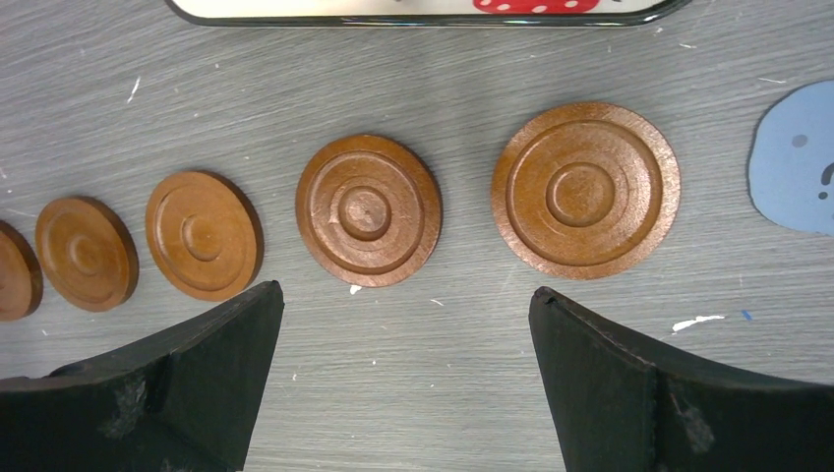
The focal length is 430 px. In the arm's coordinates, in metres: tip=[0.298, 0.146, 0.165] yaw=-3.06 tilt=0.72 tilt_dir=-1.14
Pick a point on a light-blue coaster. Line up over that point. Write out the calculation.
Light-blue coaster: pixel (792, 159)
Going straight down, the gripper lands at: (470, 223)
Error right in the picture ~ 0.179 m
Error up in the picture ~ 0.045 m
Picture right, in the arm's axes = (cos(yaw), sin(yaw)) = (cos(-3.06), sin(-3.06)) = (-0.997, -0.082)
Picture up, in the arm's axes = (-sin(yaw), cos(yaw)) = (0.082, -0.997)
Move = error right * picture right + error up * picture up = 0.179 * (-0.997, -0.082) + 0.045 * (0.082, -0.997) = (-0.175, -0.060) m
New position = tip + move = (0.298, 0.146) + (-0.175, -0.060) = (0.123, 0.086) m
Length of the move = sqrt((-0.175)**2 + (-0.060)**2) = 0.185 m
Already lined up (within 0.02 m)? 0.185 >= 0.02, so no
